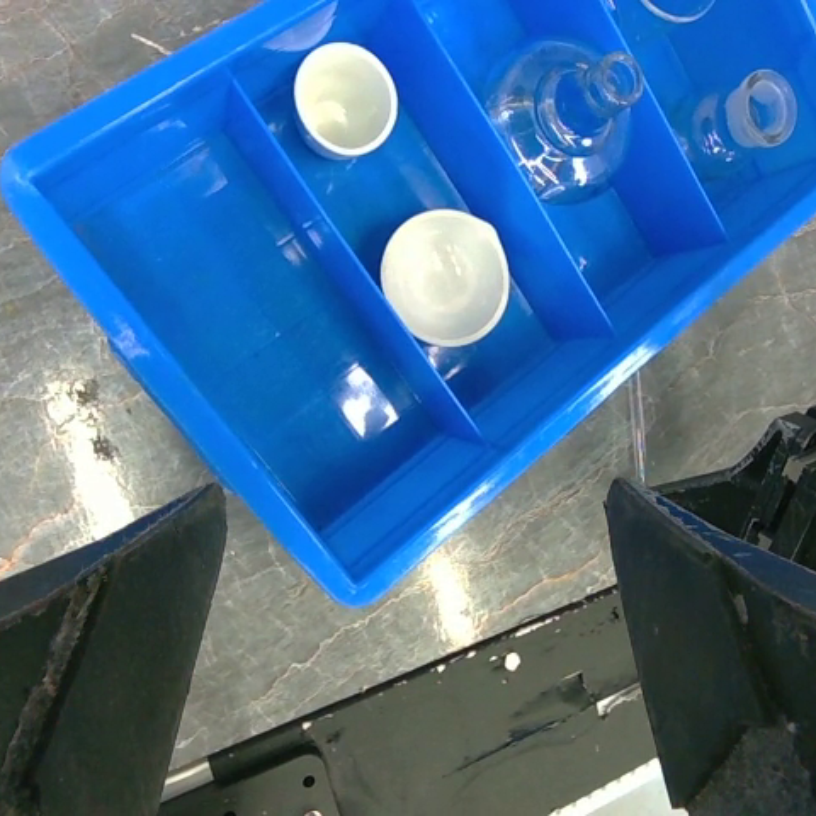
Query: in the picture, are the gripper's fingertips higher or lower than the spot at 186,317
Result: In the picture, the gripper's fingertips appear lower than the spot at 186,317.
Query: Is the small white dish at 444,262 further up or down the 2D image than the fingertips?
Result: The small white dish at 444,262 is further up in the 2D image.
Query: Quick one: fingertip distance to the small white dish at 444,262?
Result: The small white dish at 444,262 sits 197 millimeters from the gripper's fingertips.
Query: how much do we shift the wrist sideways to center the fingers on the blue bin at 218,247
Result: The lateral offset of the blue bin from the gripper fingertips is 93 millimeters to the left.
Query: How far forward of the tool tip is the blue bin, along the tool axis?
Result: The blue bin lies ahead of the gripper tips, along the gripper axis, by 174 millimeters.
